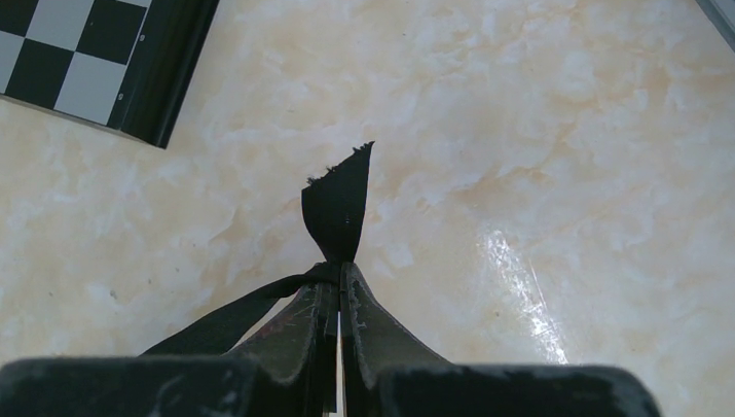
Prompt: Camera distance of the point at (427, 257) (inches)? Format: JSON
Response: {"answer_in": 9.8}

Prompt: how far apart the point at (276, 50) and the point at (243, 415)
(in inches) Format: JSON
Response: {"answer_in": 10.7}

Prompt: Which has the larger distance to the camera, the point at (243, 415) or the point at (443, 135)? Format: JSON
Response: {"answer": "point at (443, 135)"}

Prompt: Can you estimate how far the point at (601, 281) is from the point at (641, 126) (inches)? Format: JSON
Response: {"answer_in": 3.4}

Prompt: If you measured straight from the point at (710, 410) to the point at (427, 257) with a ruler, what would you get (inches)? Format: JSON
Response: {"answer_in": 6.2}

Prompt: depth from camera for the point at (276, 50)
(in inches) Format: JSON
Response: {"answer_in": 10.8}

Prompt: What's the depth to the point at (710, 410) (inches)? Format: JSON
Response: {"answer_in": 8.8}

